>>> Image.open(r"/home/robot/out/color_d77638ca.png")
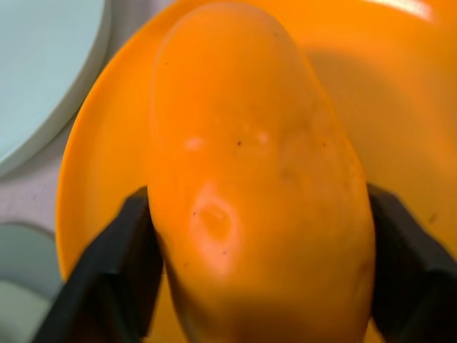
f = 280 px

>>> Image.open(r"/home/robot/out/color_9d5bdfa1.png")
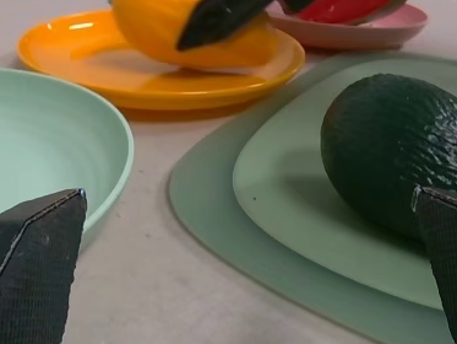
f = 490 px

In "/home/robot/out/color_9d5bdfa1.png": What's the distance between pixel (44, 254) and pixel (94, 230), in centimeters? Just about 7.6 centimeters.
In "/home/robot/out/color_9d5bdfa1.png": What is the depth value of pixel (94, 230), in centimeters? Estimated at 15.4 centimeters.
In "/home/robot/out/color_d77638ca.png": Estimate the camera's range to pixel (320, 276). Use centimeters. Maybe 5.7 centimeters.
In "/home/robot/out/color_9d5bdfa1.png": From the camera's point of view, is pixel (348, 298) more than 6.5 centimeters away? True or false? True
